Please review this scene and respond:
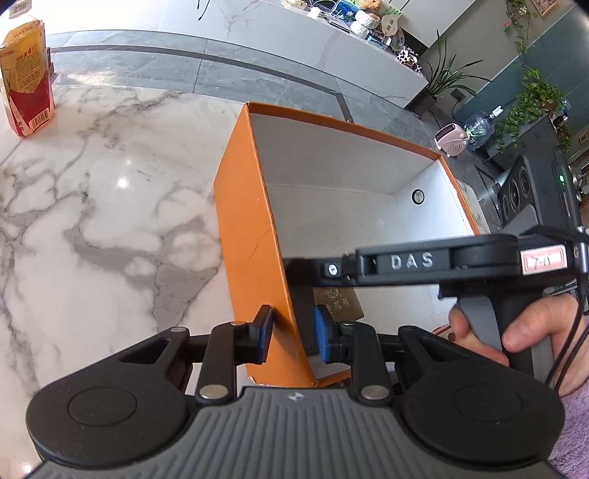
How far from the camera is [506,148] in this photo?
6.718 ft

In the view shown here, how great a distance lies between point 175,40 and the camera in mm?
1010

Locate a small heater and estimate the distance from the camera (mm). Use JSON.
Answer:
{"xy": [453, 140], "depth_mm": 1642}

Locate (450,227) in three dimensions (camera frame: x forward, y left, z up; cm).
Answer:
(34.5, -22.0, 2.7)

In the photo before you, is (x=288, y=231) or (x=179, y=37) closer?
(x=288, y=231)

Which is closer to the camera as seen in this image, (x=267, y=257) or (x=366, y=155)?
(x=267, y=257)

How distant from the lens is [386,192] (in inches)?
16.47

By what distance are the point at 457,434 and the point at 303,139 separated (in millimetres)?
256

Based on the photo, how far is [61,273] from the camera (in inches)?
7.04

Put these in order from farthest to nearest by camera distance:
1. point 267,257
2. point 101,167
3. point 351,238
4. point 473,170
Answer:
point 473,170
point 351,238
point 101,167
point 267,257

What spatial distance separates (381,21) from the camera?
3.973 ft

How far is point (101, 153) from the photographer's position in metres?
0.24

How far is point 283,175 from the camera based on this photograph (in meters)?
0.31

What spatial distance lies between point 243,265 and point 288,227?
0.377 ft

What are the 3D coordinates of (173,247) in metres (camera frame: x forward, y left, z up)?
(0.243, 0.115, -0.001)

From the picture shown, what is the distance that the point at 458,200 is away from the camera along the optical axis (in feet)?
1.09

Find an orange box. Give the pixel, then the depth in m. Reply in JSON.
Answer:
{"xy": [253, 235], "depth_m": 0.185}

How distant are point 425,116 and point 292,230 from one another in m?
2.21

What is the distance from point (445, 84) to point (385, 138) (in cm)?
192.5

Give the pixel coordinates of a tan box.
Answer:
(341, 304)
